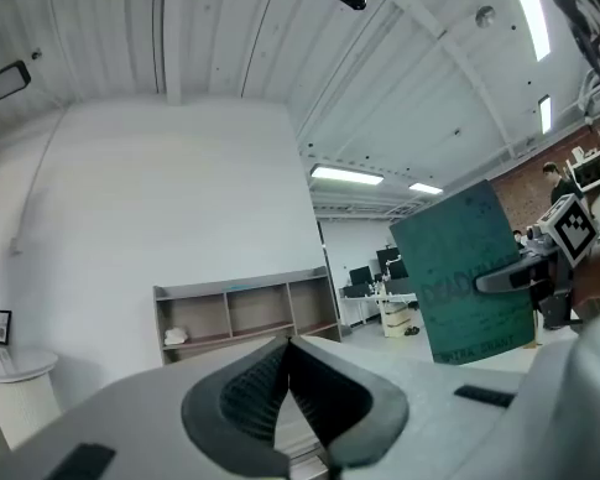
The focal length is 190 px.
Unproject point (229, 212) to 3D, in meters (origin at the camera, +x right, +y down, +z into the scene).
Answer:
(-0.407, -0.165, 1.029)

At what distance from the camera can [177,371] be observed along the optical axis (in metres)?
0.06

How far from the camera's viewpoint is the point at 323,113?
70.32 inches

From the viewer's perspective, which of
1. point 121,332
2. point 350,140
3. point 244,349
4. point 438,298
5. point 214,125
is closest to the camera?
point 244,349

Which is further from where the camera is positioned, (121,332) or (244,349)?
(121,332)

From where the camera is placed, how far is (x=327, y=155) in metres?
2.50

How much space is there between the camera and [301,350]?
3.40 inches

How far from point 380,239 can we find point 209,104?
5046mm

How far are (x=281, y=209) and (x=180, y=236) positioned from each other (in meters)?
0.63

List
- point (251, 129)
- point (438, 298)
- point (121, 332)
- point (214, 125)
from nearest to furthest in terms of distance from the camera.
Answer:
point (438, 298) → point (121, 332) → point (214, 125) → point (251, 129)

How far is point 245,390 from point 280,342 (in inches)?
1.42

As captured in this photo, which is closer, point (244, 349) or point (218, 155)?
point (244, 349)

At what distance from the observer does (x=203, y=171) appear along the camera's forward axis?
1.03m

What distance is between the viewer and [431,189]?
11.420 feet

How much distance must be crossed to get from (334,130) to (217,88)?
4.524 ft

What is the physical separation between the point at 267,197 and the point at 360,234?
4.09 meters

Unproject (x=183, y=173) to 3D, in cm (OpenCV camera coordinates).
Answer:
(-69.3, -40.8, 97.1)

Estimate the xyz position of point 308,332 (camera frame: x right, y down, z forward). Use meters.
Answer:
(0.049, 0.471, 0.891)

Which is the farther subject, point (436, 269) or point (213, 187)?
point (213, 187)

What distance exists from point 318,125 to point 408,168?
2265 mm

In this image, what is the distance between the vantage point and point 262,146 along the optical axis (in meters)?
1.29

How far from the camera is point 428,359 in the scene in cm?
181.0

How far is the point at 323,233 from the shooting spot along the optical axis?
432.0 centimetres
